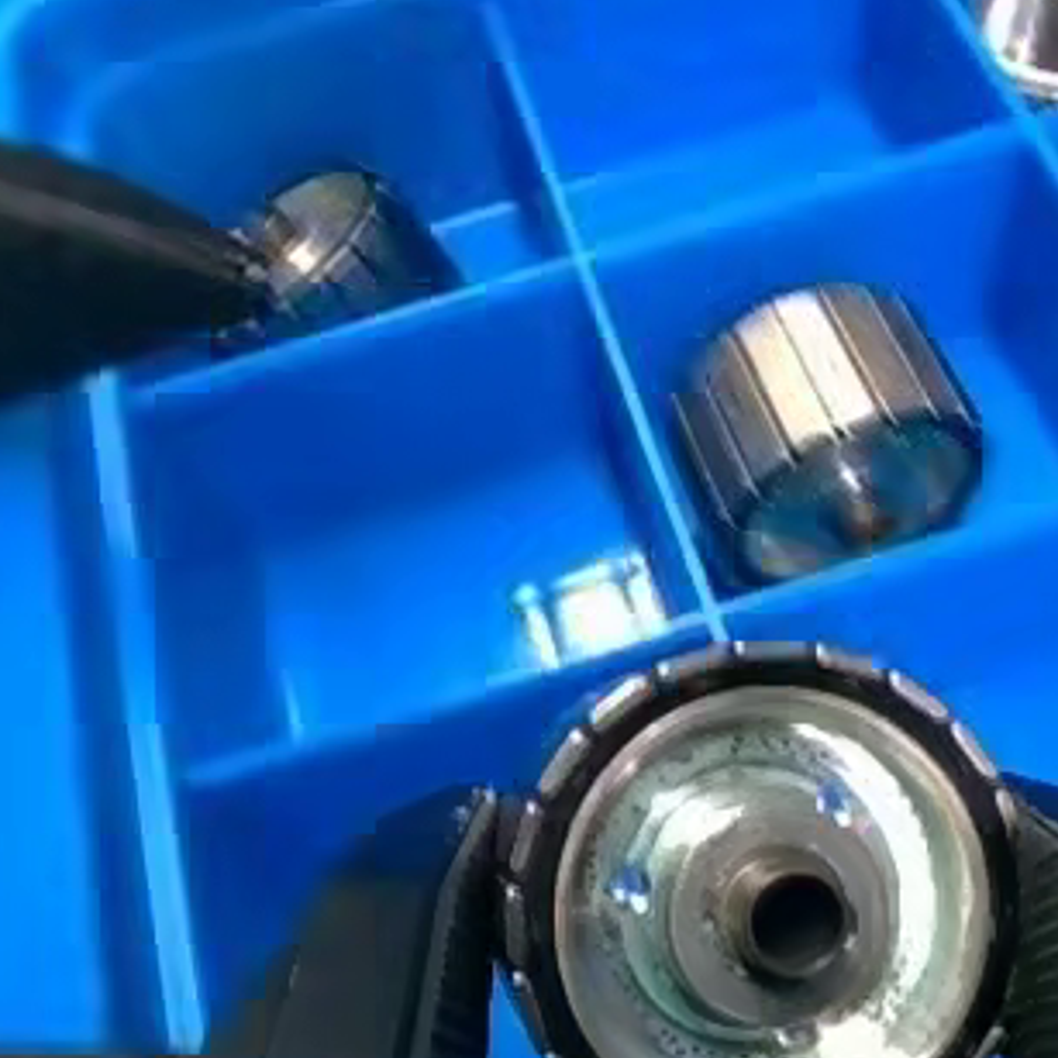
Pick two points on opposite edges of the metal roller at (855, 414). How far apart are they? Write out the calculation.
True size ~ 3.0 cm
Edge pixels: (700, 478), (952, 375)
Size in pixels = sqrt((952 - 700)**2 + (478 - 375)**2) = 272 px
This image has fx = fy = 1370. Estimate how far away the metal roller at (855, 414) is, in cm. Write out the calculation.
Depth = focal length * true size / size in pixels = 1370 * 3.0 / 272 = 15.1 cm
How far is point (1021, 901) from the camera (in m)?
0.090
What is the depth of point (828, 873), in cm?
9.1
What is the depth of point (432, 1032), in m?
0.070
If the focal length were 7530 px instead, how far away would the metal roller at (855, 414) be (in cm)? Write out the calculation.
Depth = focal length * true size / size in pixels = 7530 * 3.0 / 272 = 83.1 cm
